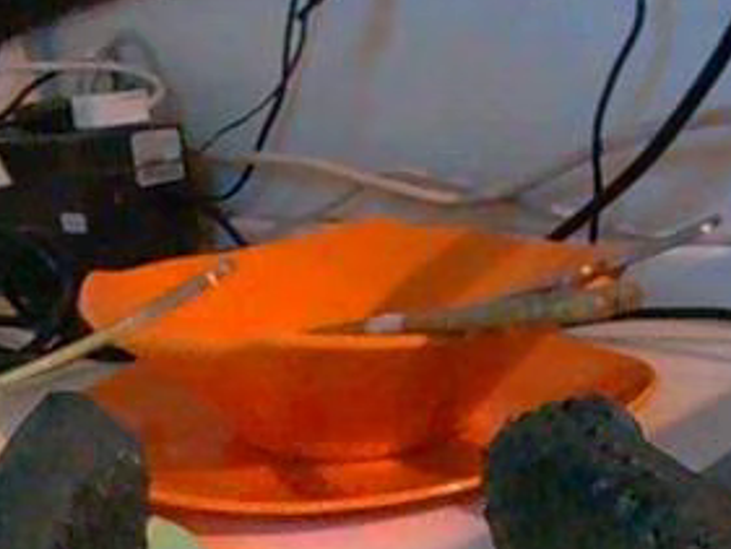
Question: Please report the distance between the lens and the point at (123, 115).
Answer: approximately 0.647 m

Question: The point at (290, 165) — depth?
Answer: approximately 0.636 m

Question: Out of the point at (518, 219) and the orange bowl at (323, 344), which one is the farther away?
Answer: the point at (518, 219)

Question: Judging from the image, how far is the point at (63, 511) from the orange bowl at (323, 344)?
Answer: approximately 0.214 m

